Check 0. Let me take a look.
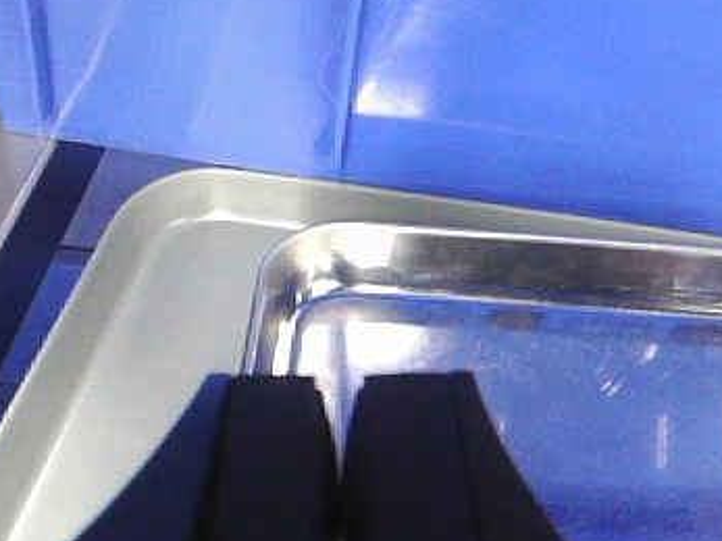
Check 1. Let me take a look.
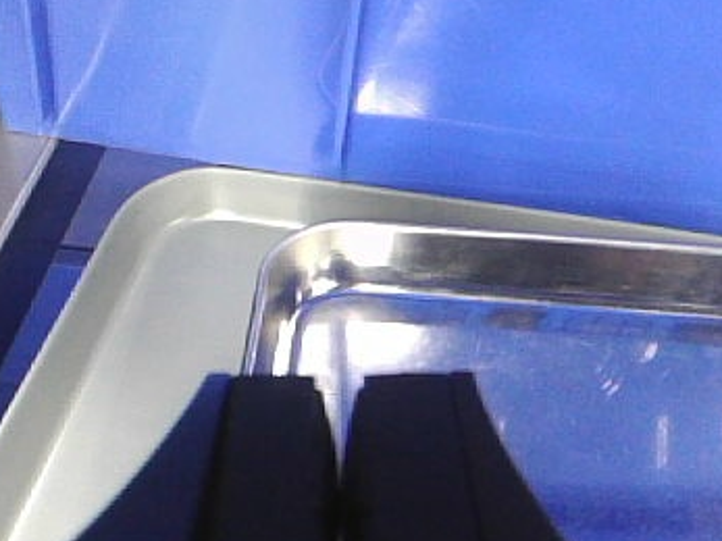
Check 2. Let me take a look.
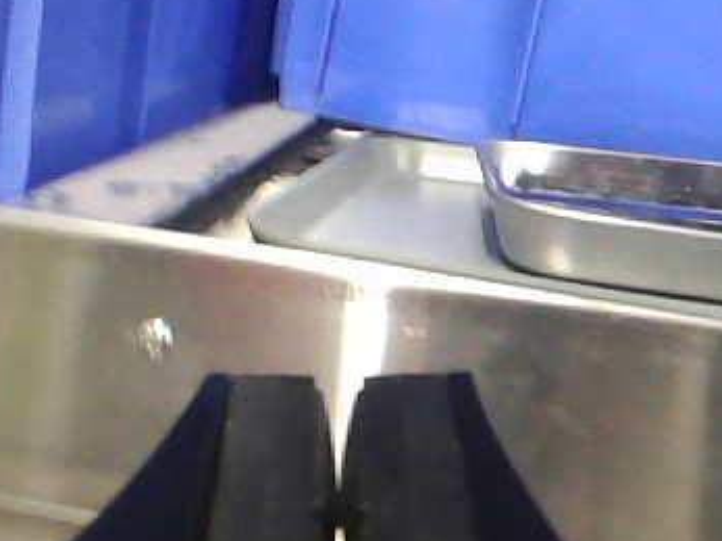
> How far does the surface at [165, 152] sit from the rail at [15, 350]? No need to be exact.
roughly 15cm
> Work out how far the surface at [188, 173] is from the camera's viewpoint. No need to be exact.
roughly 36cm
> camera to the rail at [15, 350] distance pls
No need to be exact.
roughly 26cm
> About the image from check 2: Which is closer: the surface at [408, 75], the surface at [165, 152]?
the surface at [165, 152]
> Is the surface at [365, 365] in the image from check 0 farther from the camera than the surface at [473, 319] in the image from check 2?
yes
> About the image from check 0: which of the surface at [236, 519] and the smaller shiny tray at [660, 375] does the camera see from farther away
the smaller shiny tray at [660, 375]
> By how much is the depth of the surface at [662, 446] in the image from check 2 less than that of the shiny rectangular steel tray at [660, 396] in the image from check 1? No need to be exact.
8cm
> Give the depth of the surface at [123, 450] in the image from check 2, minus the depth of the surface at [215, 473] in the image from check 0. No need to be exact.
16cm
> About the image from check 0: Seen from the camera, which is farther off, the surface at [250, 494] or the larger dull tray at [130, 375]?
the larger dull tray at [130, 375]
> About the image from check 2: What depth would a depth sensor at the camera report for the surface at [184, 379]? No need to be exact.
roughly 26cm
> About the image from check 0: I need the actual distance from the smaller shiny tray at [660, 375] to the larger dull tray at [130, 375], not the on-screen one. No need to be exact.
roughly 16cm
